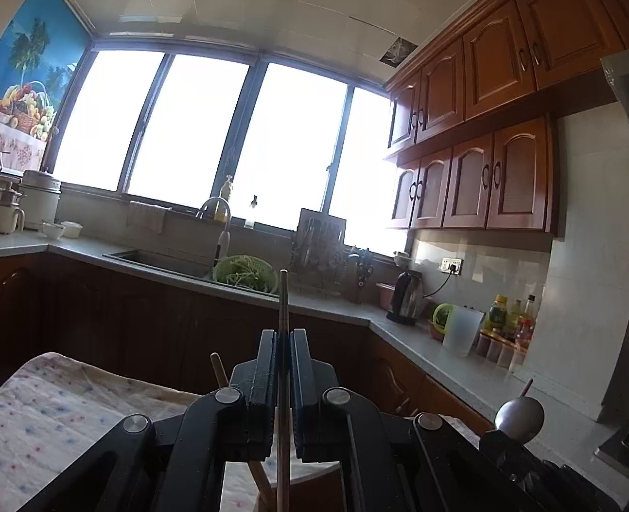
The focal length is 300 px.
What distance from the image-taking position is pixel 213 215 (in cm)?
159.7

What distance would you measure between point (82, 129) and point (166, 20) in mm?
984

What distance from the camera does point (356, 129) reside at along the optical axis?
6.482 ft

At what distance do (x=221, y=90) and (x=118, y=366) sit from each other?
1.78 metres

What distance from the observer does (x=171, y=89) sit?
1.67 meters

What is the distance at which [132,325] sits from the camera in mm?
1011

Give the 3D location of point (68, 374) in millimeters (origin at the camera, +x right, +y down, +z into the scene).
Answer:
(-366, 180, 314)

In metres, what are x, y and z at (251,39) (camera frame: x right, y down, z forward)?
(-0.390, -1.507, 1.657)

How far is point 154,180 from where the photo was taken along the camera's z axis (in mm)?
1695

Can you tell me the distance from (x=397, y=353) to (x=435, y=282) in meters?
0.89

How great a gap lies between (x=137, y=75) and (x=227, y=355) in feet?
6.47

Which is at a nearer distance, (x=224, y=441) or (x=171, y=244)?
(x=224, y=441)

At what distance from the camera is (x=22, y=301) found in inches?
29.44

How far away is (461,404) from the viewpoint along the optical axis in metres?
0.60

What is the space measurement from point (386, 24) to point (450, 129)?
28.40 inches

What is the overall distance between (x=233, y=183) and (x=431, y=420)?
1848mm

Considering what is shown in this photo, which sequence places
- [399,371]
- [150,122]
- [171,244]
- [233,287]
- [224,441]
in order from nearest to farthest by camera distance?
[224,441] < [399,371] < [233,287] < [171,244] < [150,122]

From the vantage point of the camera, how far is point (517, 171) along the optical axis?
2.937ft

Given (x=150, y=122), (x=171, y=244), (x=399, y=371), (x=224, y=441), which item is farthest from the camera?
(x=150, y=122)

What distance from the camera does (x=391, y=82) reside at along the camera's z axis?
1793mm

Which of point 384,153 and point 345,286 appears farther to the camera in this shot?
point 384,153

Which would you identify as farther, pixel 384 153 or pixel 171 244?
pixel 384 153

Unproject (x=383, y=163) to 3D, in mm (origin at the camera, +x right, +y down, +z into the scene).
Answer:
(500, -652, 2022)
